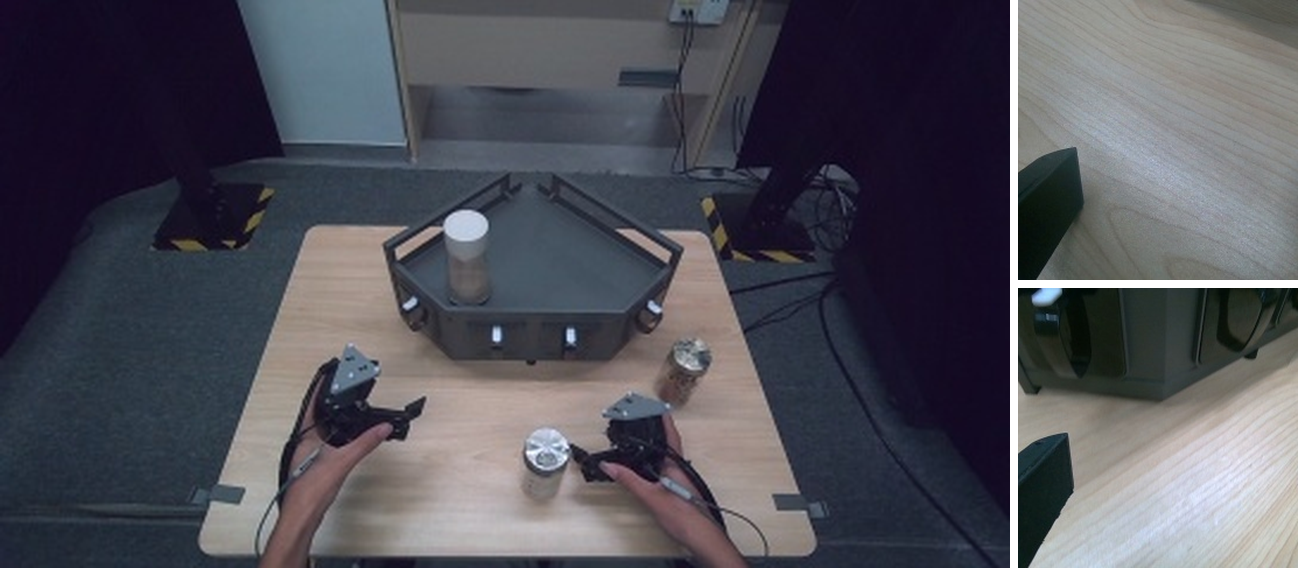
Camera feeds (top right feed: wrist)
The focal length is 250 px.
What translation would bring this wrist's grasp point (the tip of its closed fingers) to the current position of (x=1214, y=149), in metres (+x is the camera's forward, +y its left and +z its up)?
(-0.018, -0.002, 0.003)

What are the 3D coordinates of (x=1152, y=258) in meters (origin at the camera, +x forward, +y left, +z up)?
(0.078, 0.001, -0.036)

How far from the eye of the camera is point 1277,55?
0.113 metres

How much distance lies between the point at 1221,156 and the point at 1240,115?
2.1cm

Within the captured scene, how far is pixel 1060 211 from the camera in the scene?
0.068 m

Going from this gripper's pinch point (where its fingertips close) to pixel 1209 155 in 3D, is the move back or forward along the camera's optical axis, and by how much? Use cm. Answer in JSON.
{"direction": "back", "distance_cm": 1.9}

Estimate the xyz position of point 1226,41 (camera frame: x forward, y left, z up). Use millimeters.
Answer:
(120, -33, 48)

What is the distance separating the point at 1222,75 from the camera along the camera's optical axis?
11.0 cm

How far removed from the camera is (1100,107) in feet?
0.352

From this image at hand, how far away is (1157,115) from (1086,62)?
0.148 ft

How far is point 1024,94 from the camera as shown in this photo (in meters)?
0.115

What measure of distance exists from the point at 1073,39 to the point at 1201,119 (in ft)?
0.255

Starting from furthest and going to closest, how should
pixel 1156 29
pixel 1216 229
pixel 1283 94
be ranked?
1. pixel 1156 29
2. pixel 1283 94
3. pixel 1216 229

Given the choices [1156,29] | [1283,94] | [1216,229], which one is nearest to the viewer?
[1216,229]

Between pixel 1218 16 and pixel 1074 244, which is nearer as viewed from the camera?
pixel 1074 244

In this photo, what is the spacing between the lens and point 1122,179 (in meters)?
0.091

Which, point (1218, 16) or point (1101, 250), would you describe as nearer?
point (1101, 250)

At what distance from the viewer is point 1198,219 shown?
0.268 feet

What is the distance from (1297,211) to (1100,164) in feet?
0.229

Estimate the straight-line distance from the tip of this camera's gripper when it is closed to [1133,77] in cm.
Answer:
4.5

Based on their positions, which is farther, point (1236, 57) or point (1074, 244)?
point (1236, 57)

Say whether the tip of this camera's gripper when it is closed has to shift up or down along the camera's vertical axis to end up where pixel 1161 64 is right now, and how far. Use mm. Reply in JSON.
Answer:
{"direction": "up", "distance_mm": 41}

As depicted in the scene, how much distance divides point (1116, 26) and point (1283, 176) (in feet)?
0.348

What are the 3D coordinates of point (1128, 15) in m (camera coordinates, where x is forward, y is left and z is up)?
(0.134, 0.015, 0.065)

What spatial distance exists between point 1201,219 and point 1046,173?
0.158 feet

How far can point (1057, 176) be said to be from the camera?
0.219ft

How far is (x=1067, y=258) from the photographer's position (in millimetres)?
78
